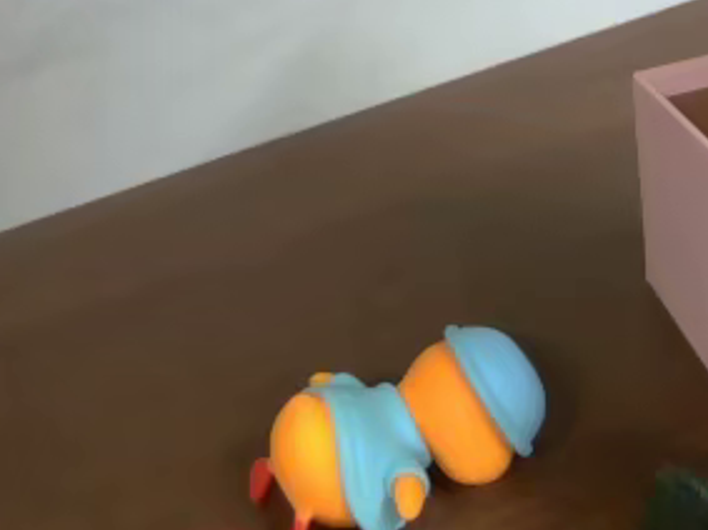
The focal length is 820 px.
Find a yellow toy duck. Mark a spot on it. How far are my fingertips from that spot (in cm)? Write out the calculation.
Where the fingertips would meet: pixel (250, 516), depth: about 9.5 cm
Yellow toy duck: pixel (364, 436), depth: about 28.5 cm
Ahead = object depth - fingertip depth = 28.5 - 9.5 = 19.0 cm
Right of the fingertips: about 3.8 cm
Down from the fingertips: about 3.9 cm
Distance = sqrt(ahead^2 + right^2 + down^2) = sqrt(19.0^2 + 3.8^2 + 3.9^2) = 19.8 cm
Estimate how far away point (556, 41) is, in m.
0.630
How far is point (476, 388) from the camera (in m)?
0.284
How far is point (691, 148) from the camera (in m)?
0.263
